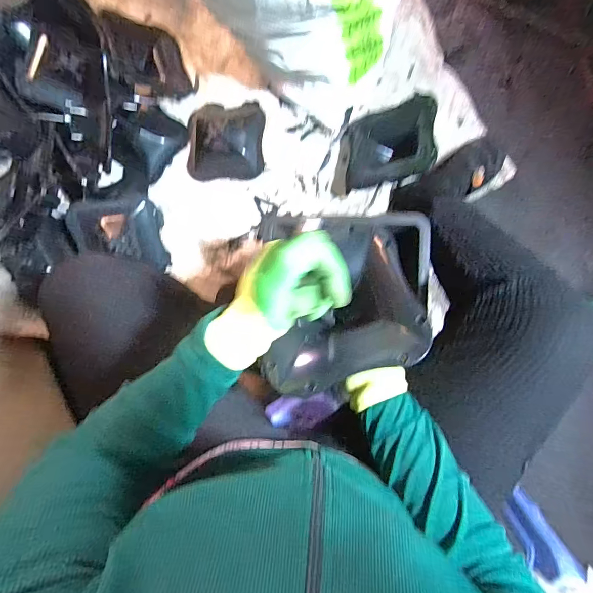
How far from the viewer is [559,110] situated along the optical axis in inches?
29.84

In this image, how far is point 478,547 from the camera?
1.106 feet

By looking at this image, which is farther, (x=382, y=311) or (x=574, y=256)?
(x=574, y=256)

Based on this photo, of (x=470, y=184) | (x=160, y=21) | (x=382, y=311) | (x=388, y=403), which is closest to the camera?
(x=388, y=403)

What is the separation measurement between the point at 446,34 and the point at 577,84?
29.5 centimetres

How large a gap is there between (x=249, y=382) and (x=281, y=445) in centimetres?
13.7

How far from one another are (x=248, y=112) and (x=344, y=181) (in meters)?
0.288

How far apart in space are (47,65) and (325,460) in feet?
3.263

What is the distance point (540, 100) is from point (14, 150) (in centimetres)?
117.0

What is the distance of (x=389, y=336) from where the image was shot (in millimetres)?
450

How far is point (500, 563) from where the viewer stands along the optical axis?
12.94 inches

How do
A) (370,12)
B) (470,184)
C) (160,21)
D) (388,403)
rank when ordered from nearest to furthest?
(388,403) → (370,12) → (470,184) → (160,21)

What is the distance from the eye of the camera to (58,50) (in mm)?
809

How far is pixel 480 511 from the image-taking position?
1.216ft

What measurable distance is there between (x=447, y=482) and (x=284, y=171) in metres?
0.701

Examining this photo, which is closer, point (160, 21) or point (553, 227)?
point (553, 227)

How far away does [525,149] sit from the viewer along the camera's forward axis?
762mm

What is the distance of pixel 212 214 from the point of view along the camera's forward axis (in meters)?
0.873

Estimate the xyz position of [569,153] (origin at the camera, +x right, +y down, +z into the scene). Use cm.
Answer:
(55.9, -29.4, 74.9)

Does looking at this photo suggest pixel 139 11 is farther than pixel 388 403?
Yes

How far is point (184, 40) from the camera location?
90.1 centimetres

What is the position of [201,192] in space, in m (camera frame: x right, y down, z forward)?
(-0.229, -0.251, 0.883)

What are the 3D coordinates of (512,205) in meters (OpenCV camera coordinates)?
(0.458, -0.192, 0.773)
